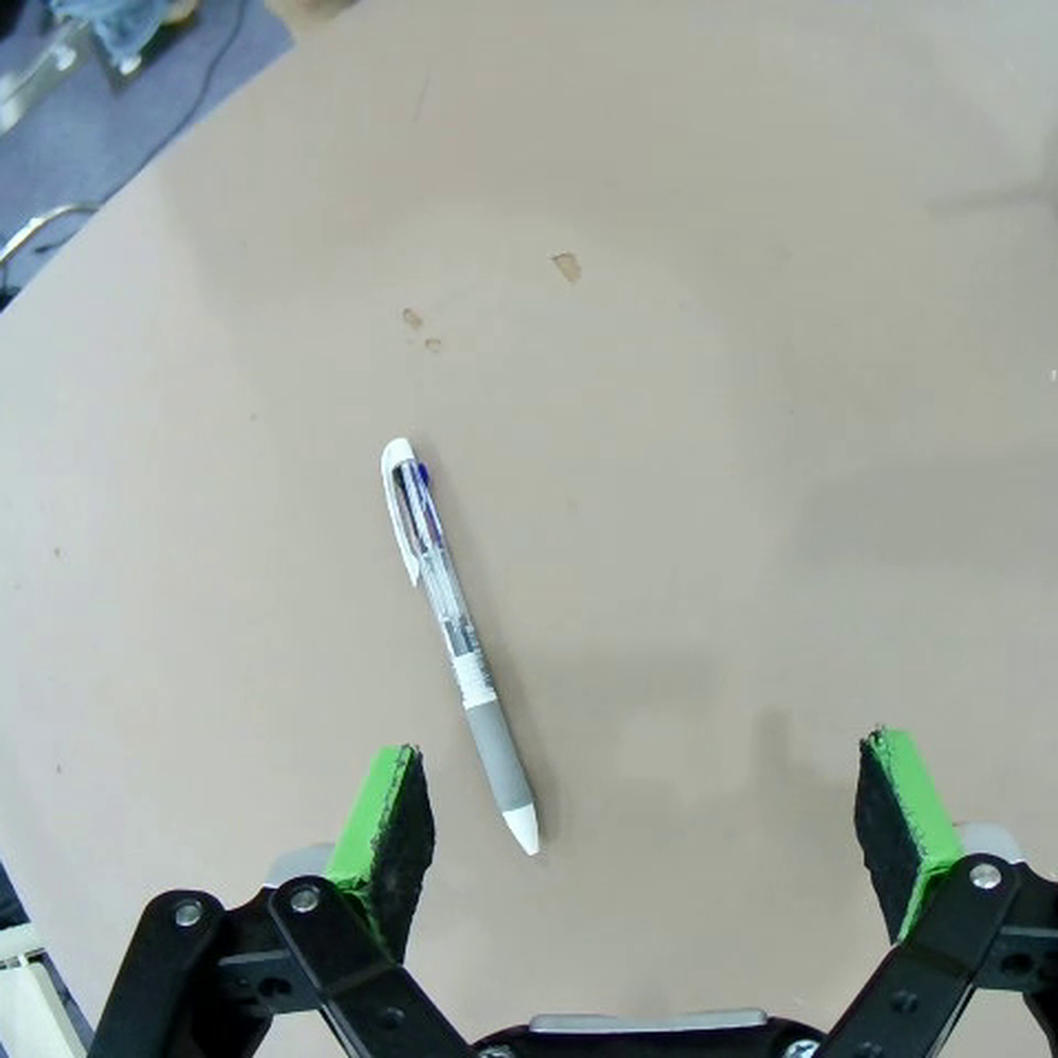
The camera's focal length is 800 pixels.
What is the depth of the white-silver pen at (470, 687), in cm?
26.0
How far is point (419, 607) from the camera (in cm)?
25.7
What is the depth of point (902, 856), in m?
0.116
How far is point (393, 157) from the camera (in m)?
0.279
